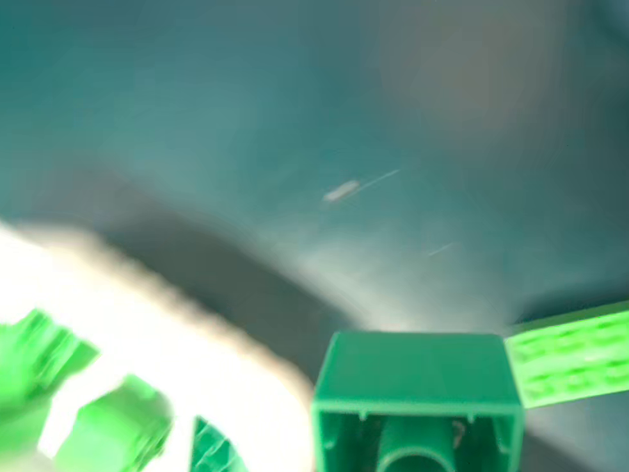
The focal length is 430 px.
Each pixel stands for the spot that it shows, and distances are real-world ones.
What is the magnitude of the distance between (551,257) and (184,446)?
0.23 metres

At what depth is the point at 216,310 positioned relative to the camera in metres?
0.27

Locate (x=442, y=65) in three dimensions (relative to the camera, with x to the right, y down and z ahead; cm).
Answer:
(6.5, -8.0, 20.6)

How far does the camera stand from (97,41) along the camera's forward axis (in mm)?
297

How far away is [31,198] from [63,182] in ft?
0.09

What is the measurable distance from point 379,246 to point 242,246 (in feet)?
0.27

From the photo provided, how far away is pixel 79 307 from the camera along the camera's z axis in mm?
215

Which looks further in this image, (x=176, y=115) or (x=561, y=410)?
(x=176, y=115)

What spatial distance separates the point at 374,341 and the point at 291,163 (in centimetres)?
17.4

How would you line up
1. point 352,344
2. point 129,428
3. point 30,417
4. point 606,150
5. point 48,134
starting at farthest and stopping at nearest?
point 48,134
point 30,417
point 129,428
point 606,150
point 352,344

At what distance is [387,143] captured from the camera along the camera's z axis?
0.22 metres

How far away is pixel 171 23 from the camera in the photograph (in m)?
0.27

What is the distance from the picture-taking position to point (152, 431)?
0.26 meters

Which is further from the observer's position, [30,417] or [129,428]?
[30,417]

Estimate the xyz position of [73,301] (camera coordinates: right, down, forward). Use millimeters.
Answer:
(-102, 27, 216)

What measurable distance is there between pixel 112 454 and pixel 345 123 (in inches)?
8.07

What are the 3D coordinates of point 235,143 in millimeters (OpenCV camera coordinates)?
(-41, -50, 259)

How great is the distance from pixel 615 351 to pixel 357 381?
0.15 meters

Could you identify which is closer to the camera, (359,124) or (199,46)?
(359,124)

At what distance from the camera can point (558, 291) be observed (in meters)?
0.18

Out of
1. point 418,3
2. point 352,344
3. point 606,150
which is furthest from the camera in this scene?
point 418,3

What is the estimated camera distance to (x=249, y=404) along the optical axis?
18.4cm

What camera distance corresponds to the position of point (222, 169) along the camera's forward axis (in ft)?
0.86
